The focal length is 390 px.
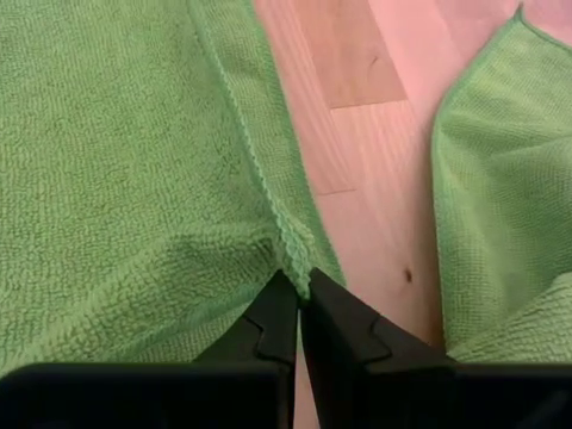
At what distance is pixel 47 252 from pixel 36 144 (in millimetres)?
49

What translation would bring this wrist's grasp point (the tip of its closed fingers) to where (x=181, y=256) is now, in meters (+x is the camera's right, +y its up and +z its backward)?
(-0.042, 0.003, -0.034)

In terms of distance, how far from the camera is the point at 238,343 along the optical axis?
0.063m

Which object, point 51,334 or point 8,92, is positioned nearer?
point 51,334

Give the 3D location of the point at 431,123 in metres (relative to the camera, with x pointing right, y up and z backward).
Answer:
(0.079, 0.050, -0.217)

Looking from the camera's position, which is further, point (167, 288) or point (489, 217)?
point (489, 217)

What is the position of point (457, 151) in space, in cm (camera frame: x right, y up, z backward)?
(8.7, 3.2, -20.3)

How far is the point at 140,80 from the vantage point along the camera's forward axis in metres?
0.181

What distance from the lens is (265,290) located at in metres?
0.088

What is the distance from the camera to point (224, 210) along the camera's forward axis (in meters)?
0.162

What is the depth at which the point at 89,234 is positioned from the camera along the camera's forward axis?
14.9 centimetres

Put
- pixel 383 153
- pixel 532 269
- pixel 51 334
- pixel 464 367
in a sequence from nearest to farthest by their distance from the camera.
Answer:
pixel 464 367, pixel 51 334, pixel 532 269, pixel 383 153

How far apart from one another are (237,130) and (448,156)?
10.7 cm

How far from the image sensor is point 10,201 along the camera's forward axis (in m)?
0.145

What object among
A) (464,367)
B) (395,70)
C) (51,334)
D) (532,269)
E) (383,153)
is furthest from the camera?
(395,70)

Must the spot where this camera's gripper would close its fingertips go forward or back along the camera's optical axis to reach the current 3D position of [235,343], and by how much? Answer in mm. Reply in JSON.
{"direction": "back", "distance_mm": 47}

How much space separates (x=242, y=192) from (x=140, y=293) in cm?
5.9

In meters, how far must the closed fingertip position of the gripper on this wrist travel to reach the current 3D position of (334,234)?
0.076

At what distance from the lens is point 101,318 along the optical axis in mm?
131

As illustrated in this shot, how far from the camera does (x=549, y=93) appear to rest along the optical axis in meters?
0.237

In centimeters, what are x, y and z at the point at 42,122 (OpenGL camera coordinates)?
(-10.7, 4.1, -16.1)

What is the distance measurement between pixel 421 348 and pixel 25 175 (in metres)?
0.160

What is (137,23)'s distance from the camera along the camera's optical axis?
19.2 centimetres

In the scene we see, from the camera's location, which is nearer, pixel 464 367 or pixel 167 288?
pixel 464 367

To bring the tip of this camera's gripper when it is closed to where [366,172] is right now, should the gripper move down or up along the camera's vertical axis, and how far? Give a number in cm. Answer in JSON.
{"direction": "up", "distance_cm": 4.0}

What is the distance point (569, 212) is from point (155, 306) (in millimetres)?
164
